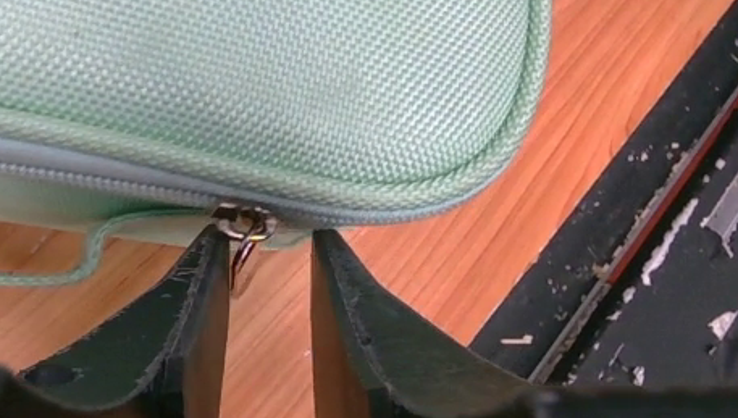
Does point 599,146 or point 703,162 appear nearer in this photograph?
point 599,146

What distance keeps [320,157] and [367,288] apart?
0.086 feet

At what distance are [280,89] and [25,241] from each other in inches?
4.40

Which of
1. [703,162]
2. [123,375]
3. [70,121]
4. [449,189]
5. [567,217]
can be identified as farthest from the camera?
[703,162]

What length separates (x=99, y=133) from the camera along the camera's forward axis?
0.343 feet

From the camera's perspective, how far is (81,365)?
0.246 ft

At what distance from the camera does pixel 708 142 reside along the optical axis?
305 millimetres

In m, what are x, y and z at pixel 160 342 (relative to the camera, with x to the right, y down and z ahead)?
(-0.026, 0.016, 0.084)

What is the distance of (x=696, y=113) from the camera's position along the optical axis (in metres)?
0.314

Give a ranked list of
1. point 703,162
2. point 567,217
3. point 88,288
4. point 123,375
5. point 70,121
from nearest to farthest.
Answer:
1. point 123,375
2. point 70,121
3. point 88,288
4. point 567,217
5. point 703,162

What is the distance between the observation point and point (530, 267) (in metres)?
0.252

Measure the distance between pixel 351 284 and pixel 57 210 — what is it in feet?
0.211

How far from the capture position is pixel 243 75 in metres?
0.116

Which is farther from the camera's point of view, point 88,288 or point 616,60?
point 616,60

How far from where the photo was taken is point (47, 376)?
0.070m

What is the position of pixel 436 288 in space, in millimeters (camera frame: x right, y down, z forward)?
(21, 26, 236)

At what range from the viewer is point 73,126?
103 mm

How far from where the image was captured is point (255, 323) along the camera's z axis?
0.211m

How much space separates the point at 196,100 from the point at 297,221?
0.102ft

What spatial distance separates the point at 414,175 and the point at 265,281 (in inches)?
3.82

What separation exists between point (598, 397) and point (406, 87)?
99 mm

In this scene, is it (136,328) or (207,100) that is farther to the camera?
(207,100)

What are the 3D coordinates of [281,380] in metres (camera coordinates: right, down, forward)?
(-0.027, 0.051, 0.212)
